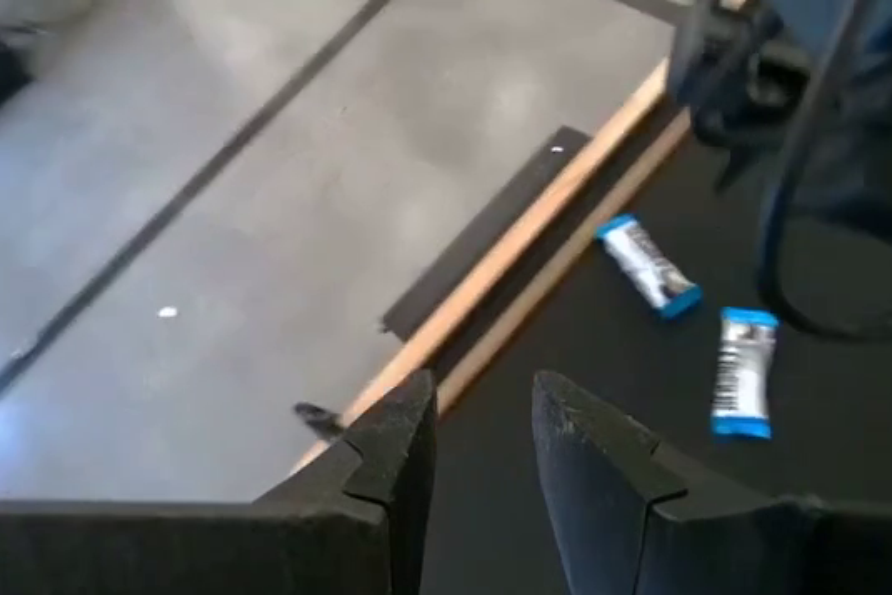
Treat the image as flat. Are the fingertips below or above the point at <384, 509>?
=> above
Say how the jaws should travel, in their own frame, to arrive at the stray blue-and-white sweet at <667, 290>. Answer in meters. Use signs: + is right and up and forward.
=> 0.160, -0.073, 0.288
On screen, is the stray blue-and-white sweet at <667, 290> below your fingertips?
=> no
